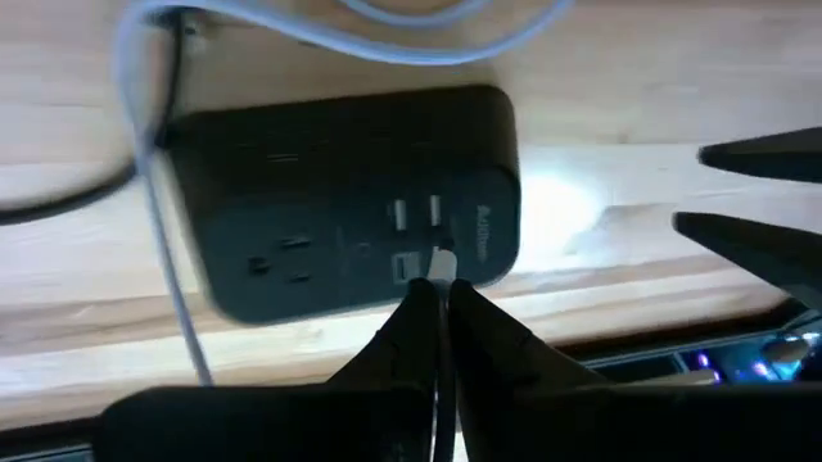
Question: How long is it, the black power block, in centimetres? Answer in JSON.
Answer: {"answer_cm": 11.5}

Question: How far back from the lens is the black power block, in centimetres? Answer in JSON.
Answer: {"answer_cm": 14.1}

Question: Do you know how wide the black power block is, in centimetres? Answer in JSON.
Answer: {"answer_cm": 7.7}

